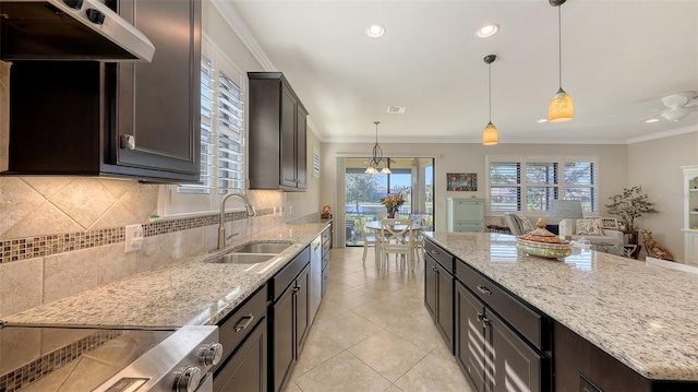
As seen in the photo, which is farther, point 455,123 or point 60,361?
point 455,123

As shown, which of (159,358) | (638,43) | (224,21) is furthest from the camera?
(638,43)

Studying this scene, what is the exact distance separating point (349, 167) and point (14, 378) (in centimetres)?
605

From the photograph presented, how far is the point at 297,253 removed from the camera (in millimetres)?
1762

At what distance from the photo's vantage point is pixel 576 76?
3.01m

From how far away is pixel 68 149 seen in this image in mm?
768

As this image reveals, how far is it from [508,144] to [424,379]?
6028 millimetres

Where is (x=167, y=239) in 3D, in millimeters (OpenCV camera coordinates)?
(-977, 235, 1404)

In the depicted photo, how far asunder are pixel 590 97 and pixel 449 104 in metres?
1.86

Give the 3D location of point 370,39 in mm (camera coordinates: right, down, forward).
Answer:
(190, -1391, 2328)

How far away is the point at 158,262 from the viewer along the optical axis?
1.34 m

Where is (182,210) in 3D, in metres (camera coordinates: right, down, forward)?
(-0.97, 0.08, 1.53)

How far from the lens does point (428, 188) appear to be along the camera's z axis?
21.3 feet

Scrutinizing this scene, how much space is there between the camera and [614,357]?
691 millimetres

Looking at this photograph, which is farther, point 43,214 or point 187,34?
point 187,34

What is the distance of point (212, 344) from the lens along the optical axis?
0.72 meters

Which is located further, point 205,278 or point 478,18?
point 478,18

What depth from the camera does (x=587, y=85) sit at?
10.6ft

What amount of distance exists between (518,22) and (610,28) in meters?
0.80

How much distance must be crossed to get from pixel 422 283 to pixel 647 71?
3552 millimetres

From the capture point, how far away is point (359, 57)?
262 cm

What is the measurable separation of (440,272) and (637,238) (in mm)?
6438

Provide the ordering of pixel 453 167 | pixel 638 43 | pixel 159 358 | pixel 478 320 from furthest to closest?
pixel 453 167 > pixel 638 43 > pixel 478 320 > pixel 159 358
